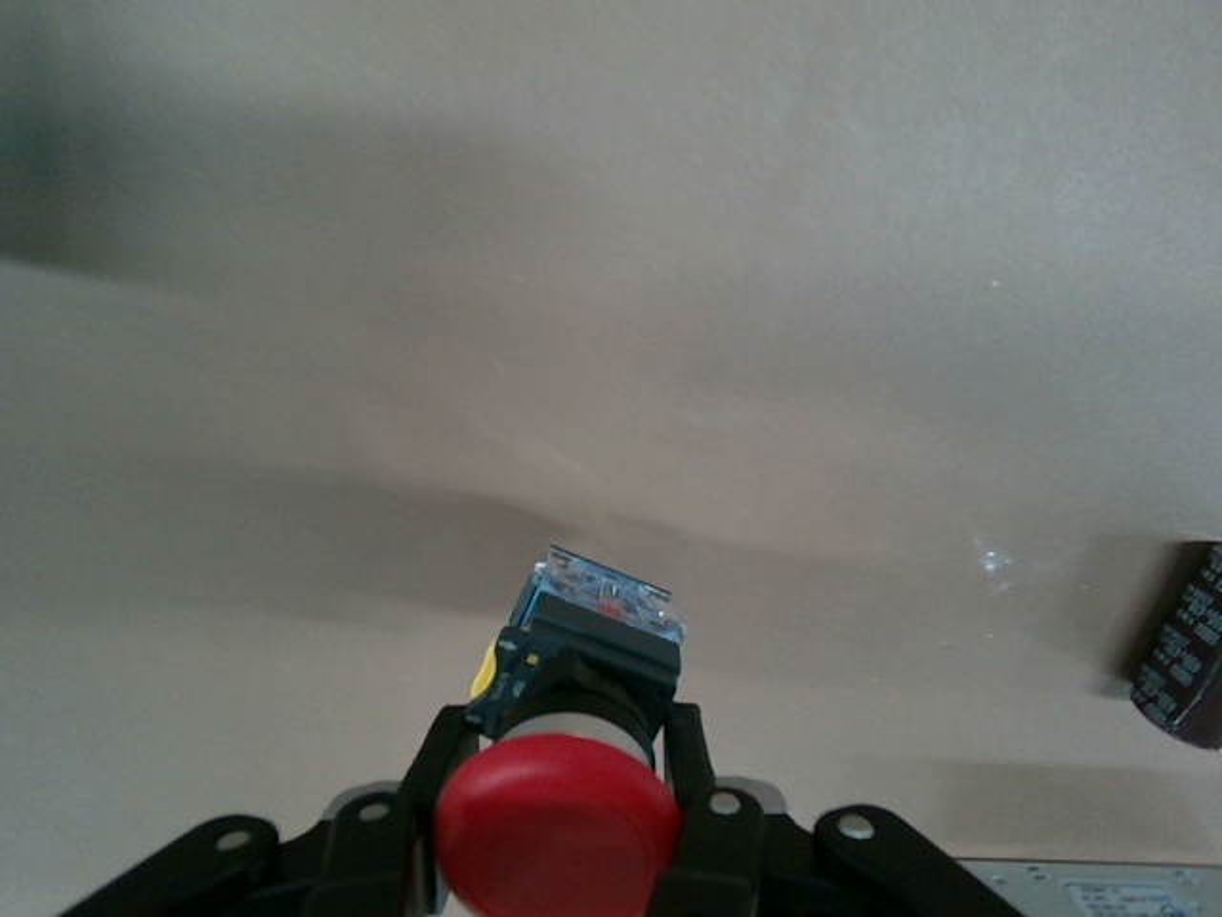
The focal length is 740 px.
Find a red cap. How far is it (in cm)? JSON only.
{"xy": [554, 826], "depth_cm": 11.1}
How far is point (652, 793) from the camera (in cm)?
11.3
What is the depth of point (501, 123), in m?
0.172
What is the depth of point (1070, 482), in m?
0.224
